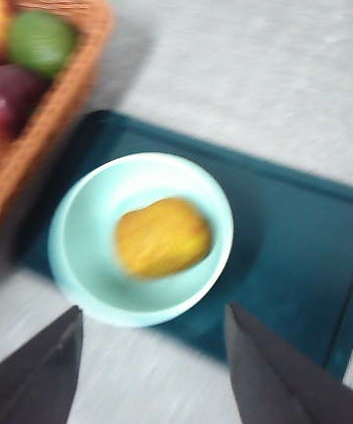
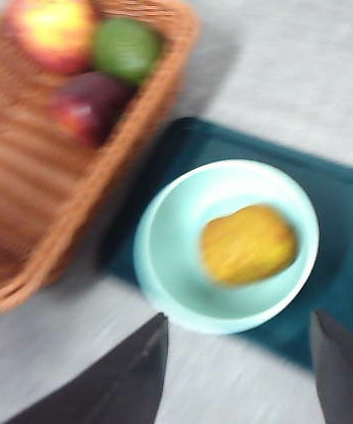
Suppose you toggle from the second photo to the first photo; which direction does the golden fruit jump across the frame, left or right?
left

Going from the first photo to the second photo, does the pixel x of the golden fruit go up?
yes

